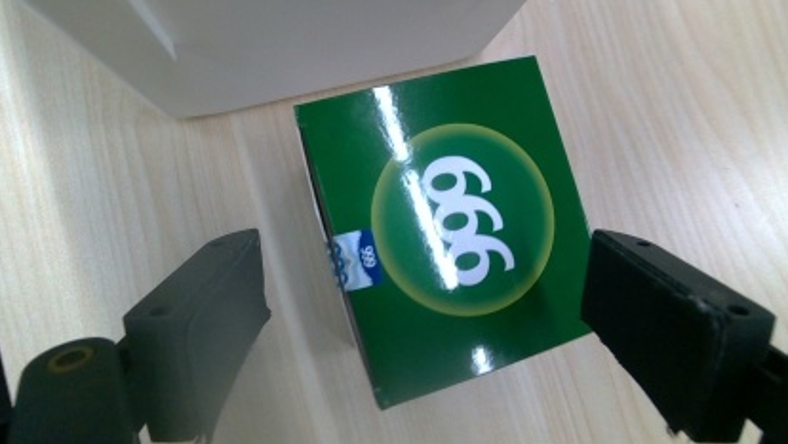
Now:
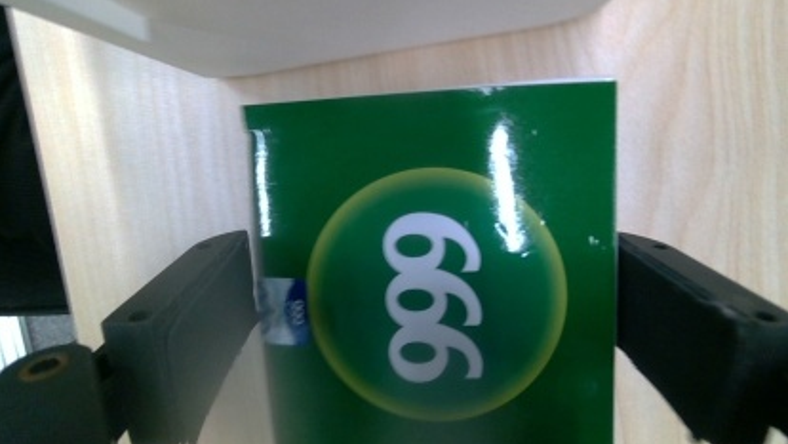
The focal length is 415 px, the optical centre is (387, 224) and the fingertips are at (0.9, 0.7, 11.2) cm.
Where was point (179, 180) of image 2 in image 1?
[144, 216]
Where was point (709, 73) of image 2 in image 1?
[557, 91]
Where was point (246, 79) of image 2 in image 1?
[208, 119]
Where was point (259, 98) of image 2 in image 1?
[223, 136]
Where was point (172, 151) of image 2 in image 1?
[134, 190]
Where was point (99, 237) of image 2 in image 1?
[47, 289]
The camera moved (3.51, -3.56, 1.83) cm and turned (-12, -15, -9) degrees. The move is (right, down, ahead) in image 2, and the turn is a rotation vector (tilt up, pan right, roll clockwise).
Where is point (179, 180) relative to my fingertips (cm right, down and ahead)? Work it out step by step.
Same point in image 1: (144, 216)
Lens distortion: small
Without the rotation = (144, 216) rotated by (12, 15, 9) degrees = (278, 105)
Parallax in x = 278 - 179 = 99 px
Pixels from centre = 278 - 387 = -109 px
Depth = (focal length · move right - pixels from centre · move ahead) / parallax = (415 · 3.51 - (-109) · 1.83) / 99 = (1456.65 - (-199.47)) / 99 = 1656.12 / 99 = 16.7 cm
Right of the camera = (x - centre x) · depth / focal length = (179 - 387) · 16.7 / 415 = -8.4 cm
Down from the camera = (y - centre y) · depth / focal length = (180 - 224) · 16.7 / 415 = -1.8 cm
Offset = (right, down, depth) - fingertips = (-8.4, -1.8, 16.7) - (0.9, 0.7, 11.2) = (-9.3, -2.5, 5.5) cm
Between the fingers? no
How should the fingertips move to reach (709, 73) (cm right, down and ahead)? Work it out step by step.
Same point in image 1: (557, 91)
Lens distortion: small
Without the rotation = (557, 91) rotated by (12, 15, 9) degrees = (764, -1)
Parallax in y = -1 - 73 = -74 px
Pixels from centre = -1 - 224 = -225 px
Depth = (focal length · move down - pixels from centre · move ahead) / parallax = (415 · (-3.56) - (-225) · 1.83) / (-74) = (-1477.4 - (-411.75)) / (-74) = -1065.65 / (-74) = 14.4 cm
Right of the camera ≈ 11.3 cm
Down from the camera ≈ -5.3 cm
Offset = (right, down, depth) - fingertips = (11.3, -5.3, 14.4) - (0.9, 0.7, 11.2) = (10.4, -6.0, 3.2) cm
Between the fingers? no
